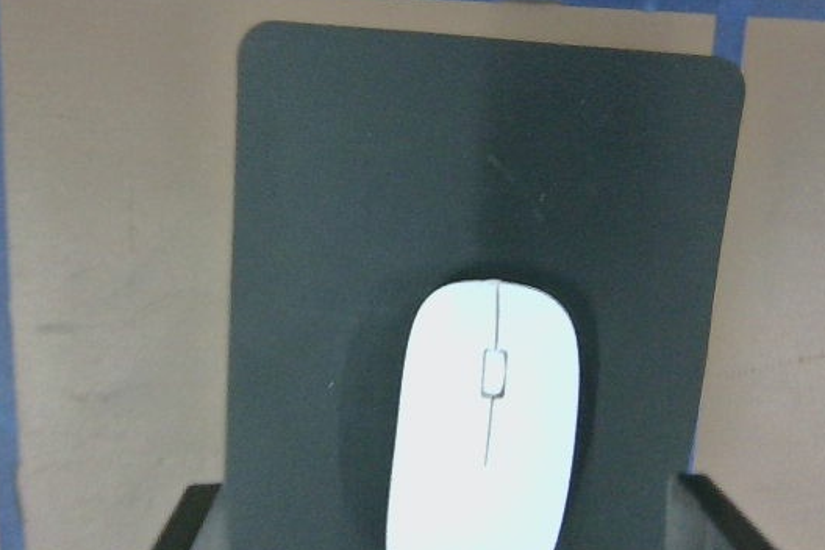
How much does the wrist need to advance for the fingertips to be even with the mouse @ [482, 467]?
A. 3 in
B. 2 in

A

